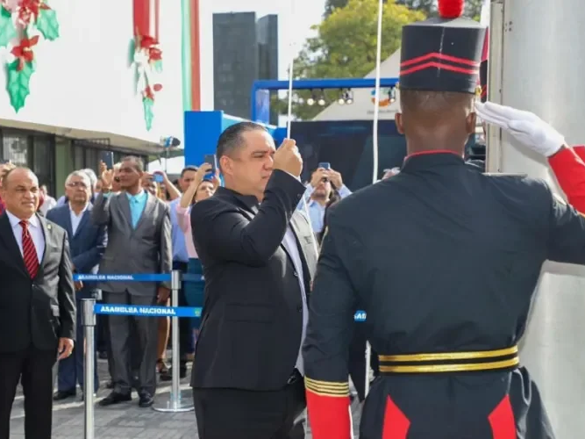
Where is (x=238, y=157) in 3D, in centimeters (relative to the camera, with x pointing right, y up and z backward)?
(-22, 25, -379)

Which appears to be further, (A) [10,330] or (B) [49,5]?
(B) [49,5]

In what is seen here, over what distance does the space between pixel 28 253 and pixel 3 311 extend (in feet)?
1.29

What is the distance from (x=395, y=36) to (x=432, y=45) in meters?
29.4

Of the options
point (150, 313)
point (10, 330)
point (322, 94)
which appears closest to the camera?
point (10, 330)

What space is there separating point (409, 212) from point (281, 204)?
1068 mm

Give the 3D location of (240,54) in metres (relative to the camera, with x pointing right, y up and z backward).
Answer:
(-2.31, 7.36, -41.20)

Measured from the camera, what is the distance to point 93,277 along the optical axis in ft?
26.5

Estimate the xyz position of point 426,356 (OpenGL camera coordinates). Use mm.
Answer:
(353, -358, -2418)

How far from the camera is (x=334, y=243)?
97.2 inches

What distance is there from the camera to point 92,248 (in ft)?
27.8

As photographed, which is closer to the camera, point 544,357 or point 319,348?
point 319,348

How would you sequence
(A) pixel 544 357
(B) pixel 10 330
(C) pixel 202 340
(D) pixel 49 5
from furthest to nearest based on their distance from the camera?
(D) pixel 49 5, (B) pixel 10 330, (C) pixel 202 340, (A) pixel 544 357

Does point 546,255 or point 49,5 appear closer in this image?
point 546,255

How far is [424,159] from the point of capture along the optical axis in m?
2.48

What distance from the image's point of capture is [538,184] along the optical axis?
2.48m

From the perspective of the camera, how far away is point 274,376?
3469 millimetres

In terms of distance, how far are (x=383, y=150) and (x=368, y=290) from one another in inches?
423

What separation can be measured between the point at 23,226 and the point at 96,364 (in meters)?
3.64

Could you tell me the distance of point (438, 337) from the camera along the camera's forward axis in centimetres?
240

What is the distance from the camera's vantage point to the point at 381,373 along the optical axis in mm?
2534

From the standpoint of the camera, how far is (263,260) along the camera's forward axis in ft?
11.3

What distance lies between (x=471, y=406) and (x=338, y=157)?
11.8 m
